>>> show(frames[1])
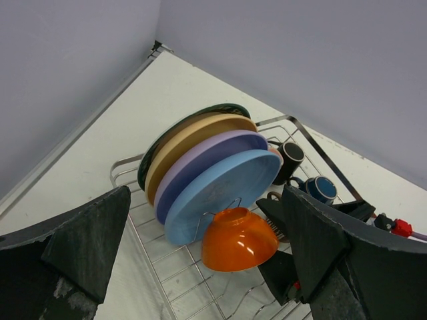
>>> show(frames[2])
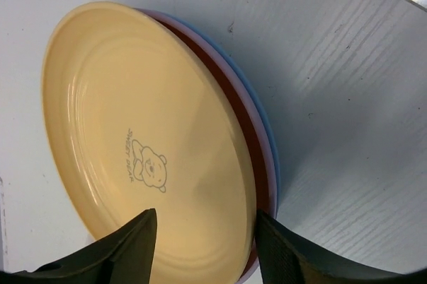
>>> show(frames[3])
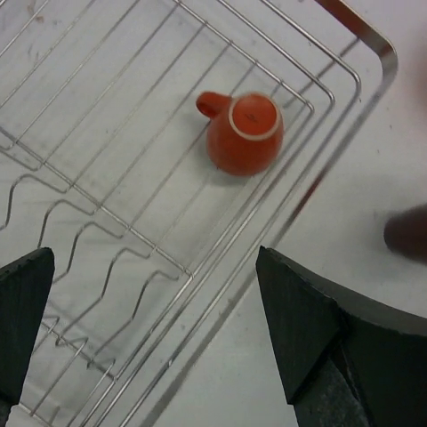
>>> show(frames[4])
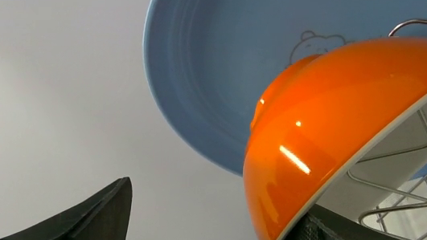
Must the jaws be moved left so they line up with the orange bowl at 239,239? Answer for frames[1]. No.
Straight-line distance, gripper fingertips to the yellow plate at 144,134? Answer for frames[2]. 7.8 cm.
